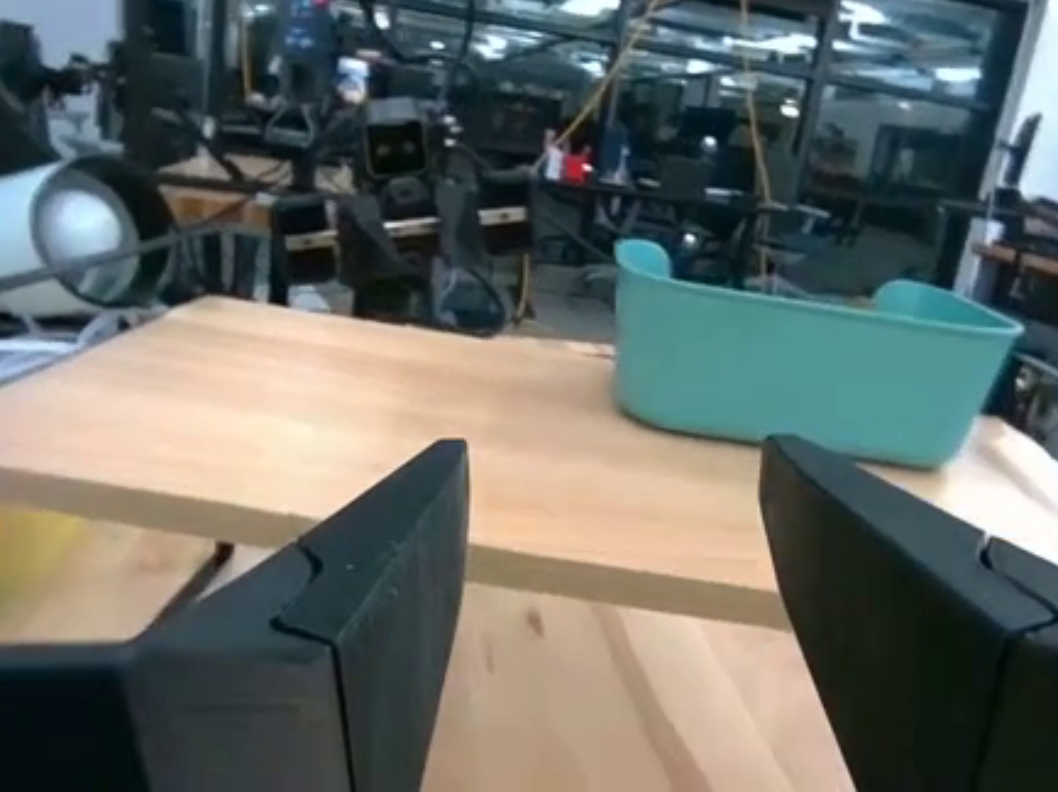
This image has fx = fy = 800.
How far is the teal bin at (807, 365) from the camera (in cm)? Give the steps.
Real span ≈ 14.6 cm
Edges: (617, 330), (999, 386)
Span in pixels = √((999 - 617)² + (386 - 330)²) = 386 px
Depth = focal length · real span / span in pixels = 800 · 14.6 / 386 = 30.3 cm
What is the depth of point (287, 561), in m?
0.071
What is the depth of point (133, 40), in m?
2.191
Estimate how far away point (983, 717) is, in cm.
6.3
